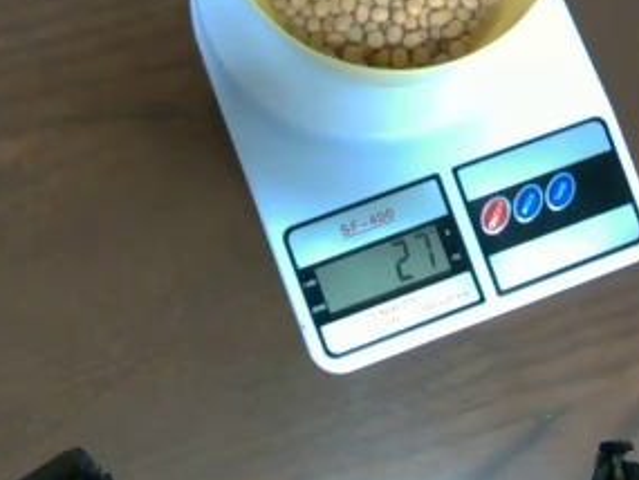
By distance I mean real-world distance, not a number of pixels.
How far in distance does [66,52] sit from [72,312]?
4.59 inches

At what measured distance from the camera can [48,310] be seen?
1.022 feet

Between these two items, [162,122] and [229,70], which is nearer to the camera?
[229,70]

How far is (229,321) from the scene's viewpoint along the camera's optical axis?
30.8 cm

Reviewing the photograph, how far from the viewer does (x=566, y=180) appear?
293 millimetres

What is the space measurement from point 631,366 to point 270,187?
0.551 feet

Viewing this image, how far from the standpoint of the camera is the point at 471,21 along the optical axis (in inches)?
11.00

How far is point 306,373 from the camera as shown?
0.995 ft

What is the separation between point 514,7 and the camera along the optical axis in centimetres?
26.2

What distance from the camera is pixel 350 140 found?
289 millimetres

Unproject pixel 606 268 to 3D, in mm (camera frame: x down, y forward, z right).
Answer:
(11, 292, 118)

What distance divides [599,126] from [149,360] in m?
0.210

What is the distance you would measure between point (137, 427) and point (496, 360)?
0.495 feet

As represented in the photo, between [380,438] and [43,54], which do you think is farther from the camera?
[43,54]

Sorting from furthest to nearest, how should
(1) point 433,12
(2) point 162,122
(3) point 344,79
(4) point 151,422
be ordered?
(2) point 162,122 > (4) point 151,422 > (1) point 433,12 > (3) point 344,79

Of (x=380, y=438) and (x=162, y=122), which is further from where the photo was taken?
(x=162, y=122)

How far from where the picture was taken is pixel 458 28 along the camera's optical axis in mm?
278

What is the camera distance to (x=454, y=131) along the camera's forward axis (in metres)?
0.295

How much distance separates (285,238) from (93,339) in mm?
93

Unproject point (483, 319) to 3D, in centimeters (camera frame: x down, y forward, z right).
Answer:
(3.2, 29.1, 6.6)

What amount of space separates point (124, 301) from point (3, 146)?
3.47 inches

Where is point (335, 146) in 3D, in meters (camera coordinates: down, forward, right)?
(-0.037, 0.294, 0.007)

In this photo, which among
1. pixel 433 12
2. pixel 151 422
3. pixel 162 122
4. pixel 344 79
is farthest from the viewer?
pixel 162 122
